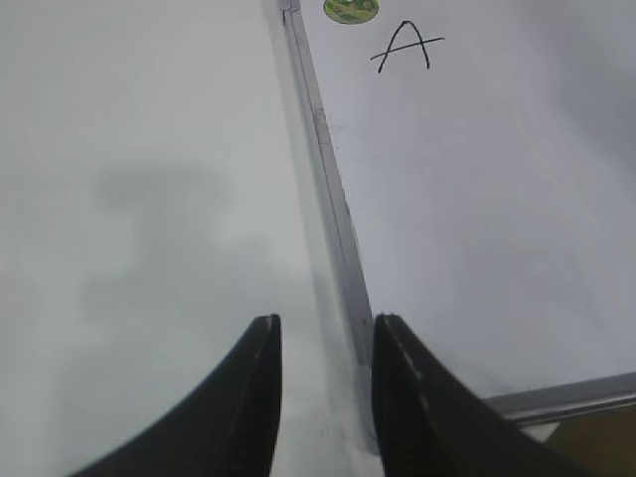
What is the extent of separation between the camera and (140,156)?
1.315ft

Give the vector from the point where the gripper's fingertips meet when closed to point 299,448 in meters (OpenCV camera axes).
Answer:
(-0.013, 0.100, 0.166)

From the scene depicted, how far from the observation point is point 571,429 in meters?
0.291

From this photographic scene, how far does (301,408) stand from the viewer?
0.978ft

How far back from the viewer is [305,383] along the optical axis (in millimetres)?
306

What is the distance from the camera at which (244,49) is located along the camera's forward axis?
0.468 m

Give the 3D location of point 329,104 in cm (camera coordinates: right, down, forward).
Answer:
(1.0, -10.2, 42.5)

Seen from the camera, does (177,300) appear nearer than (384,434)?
No

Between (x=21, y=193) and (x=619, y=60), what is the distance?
524 millimetres

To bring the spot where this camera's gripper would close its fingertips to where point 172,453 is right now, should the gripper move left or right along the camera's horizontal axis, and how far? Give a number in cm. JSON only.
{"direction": "left", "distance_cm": 2.2}

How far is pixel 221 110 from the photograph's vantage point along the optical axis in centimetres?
42.7

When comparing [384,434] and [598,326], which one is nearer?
[384,434]

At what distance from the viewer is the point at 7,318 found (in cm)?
32.9

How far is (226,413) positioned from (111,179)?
1.154ft

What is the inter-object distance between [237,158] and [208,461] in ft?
1.148

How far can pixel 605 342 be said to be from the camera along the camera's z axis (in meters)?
0.315

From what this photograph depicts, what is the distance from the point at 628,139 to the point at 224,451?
43.8 cm

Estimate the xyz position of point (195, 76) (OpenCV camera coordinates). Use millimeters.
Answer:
(-112, -134, 449)

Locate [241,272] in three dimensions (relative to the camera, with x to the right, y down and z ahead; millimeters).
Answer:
(-54, 36, 346)

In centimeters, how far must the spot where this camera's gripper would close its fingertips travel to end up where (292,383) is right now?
19.9

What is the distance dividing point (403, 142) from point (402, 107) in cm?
3.9

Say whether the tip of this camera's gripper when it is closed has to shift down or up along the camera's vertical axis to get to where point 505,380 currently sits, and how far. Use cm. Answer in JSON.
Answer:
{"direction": "down", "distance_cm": 6.5}

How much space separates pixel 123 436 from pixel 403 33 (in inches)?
16.05

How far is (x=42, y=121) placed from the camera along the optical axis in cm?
42.1

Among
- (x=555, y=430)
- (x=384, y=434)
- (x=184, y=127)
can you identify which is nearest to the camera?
(x=384, y=434)

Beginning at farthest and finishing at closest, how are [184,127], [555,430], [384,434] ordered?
[184,127] → [555,430] → [384,434]
